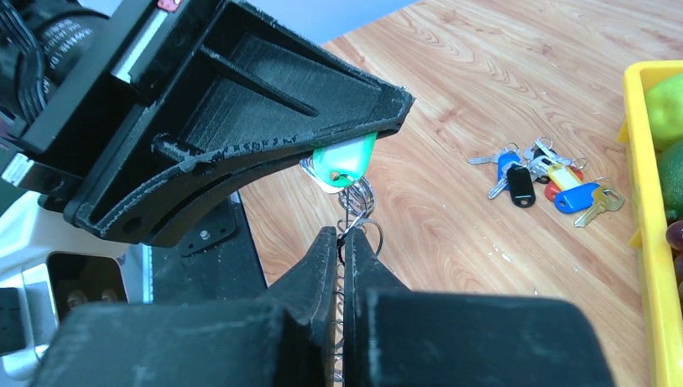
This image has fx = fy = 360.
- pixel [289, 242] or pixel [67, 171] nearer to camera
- pixel [67, 171]
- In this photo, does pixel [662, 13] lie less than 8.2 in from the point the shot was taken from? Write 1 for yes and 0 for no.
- 0
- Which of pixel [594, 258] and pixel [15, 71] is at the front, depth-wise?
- pixel [15, 71]
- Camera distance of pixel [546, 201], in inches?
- approx. 13.7 in
